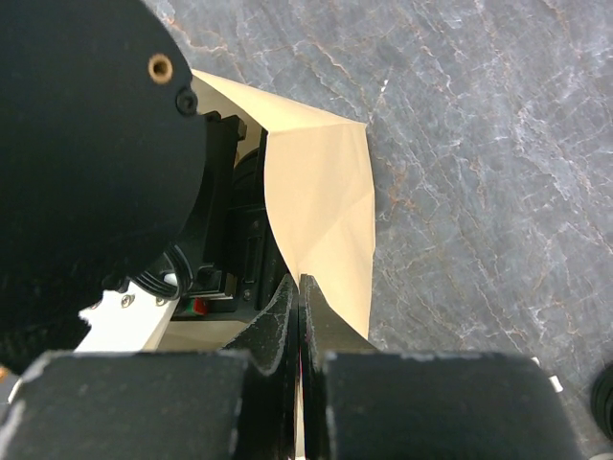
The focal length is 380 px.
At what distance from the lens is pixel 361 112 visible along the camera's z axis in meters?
0.378

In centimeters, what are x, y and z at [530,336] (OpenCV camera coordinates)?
(22.2, 10.5, 36.6)

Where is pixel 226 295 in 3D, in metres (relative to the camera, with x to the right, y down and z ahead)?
(-0.032, 0.027, 0.155)

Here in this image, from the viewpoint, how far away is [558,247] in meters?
0.359

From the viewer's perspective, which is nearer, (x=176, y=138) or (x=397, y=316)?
(x=176, y=138)

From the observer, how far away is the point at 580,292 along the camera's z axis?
1.175 feet

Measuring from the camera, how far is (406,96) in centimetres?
37.1

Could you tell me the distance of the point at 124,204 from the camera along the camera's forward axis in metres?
0.072

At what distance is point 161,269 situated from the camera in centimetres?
14.3

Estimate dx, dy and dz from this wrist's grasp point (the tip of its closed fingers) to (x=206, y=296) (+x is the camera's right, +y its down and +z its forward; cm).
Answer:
(-3.9, 0.7, 0.8)

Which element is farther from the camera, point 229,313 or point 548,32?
point 548,32

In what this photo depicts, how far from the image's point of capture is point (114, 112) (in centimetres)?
6.6

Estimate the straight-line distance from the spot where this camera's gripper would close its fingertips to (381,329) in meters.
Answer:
0.262

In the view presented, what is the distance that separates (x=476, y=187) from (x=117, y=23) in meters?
0.364

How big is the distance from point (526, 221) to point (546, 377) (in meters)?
0.382

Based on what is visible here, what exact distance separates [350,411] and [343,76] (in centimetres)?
38.9

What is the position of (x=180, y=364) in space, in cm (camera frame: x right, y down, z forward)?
(-1.1, 1.2, 3.4)

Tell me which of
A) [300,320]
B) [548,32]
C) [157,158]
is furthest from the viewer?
[548,32]

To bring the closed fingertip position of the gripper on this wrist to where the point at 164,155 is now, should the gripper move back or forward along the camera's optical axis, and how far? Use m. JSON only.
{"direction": "back", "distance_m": 0.073}

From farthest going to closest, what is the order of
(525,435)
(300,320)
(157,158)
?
1. (300,320)
2. (157,158)
3. (525,435)

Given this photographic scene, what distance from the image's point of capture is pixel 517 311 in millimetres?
367

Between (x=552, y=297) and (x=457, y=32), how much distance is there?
275 millimetres

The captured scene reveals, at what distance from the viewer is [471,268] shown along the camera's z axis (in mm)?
371

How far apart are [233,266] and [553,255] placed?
1.103ft

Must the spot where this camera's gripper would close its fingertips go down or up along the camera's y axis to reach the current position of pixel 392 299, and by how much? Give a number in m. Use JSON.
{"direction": "down", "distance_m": 0.049}

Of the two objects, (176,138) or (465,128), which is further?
(465,128)
